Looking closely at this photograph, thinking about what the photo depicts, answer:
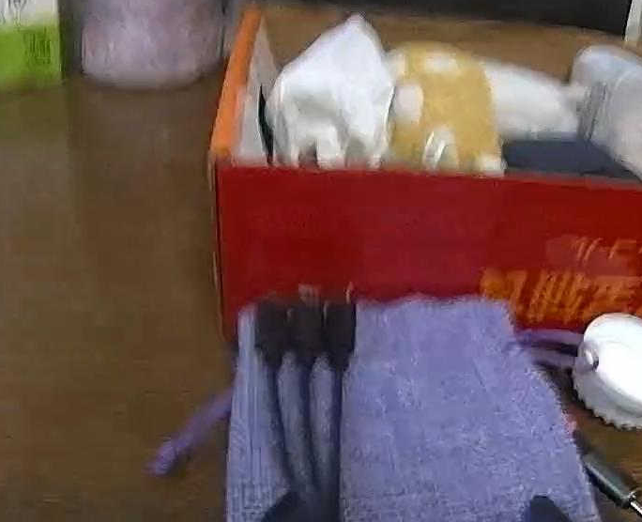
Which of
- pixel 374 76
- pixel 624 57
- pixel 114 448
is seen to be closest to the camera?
pixel 114 448

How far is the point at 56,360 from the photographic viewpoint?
240 mm

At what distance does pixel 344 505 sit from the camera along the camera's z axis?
0.555 ft

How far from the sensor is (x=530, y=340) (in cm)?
23.6

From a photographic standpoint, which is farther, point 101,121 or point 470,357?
point 101,121

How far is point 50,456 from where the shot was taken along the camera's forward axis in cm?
20.3

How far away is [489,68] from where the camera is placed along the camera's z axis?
0.379 metres

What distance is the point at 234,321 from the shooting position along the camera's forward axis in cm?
24.3

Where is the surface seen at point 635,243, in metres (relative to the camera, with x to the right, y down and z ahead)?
(0.108, -0.008, 0.225)

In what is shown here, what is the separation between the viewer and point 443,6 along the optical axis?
1.481 feet

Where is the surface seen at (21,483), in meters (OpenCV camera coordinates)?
(-0.093, 0.064, 0.193)

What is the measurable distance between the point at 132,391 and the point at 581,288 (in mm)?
159

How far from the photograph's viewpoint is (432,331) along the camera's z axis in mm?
219

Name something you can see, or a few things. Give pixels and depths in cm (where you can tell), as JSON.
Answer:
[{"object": "red cardboard box", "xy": [521, 264], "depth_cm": 23.0}, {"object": "purple cloth pouch", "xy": [446, 435], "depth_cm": 18.6}, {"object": "white bottle cap", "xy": [634, 368], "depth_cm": 21.5}, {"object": "black multi-head cable", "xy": [313, 388]}]

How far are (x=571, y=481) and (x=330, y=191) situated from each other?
10.9 cm

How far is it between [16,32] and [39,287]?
11.35 inches

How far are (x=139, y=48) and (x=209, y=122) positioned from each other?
3.89 inches

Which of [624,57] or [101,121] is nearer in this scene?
[624,57]
